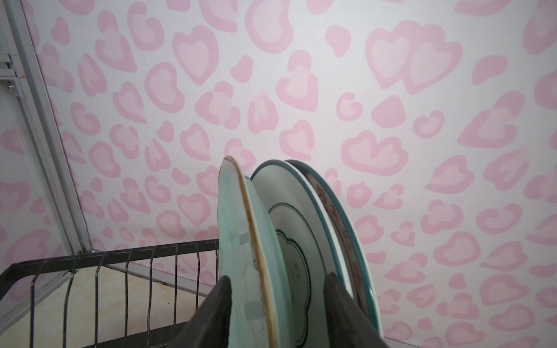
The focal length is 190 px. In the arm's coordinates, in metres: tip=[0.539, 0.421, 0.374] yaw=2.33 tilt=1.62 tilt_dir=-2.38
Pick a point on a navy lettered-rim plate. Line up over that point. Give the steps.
Navy lettered-rim plate: at (334, 211)
Where the gripper would land: (277, 285)
Error right in the image ≈ 0.028 m
Error up in the image ≈ 0.025 m
Image right, in the arm's axes = (cos(yaw), sin(yaw)) = (cos(2.33), sin(2.33)) = (-0.688, 0.725)
Image up, in the arm's axes = (-sin(yaw), cos(yaw)) = (-0.725, -0.688)
Move = error right · image right + error up · image up = 0.028 · (-0.688, 0.725) + 0.025 · (-0.725, -0.688) = (-0.037, 0.003) m
New position = tip + move = (0.539, 0.421) + (-0.037, 0.003) = (0.502, 0.424) m
Distance to move = √((-0.037)² + 0.003²) = 0.037 m
Lined up before moving (within 0.02 m)? 0.037 ≥ 0.02, so no
